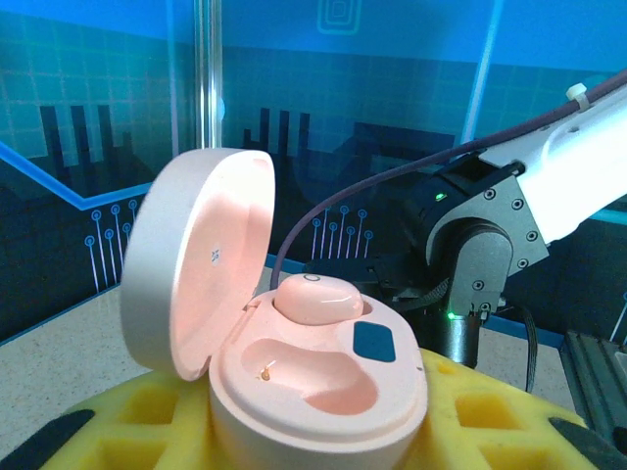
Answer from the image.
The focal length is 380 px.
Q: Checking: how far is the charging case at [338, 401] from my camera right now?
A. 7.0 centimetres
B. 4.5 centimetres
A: A.
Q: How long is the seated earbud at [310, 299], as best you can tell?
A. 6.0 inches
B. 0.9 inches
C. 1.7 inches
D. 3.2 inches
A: B.
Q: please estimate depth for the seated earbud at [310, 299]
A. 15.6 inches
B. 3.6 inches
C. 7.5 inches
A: B.
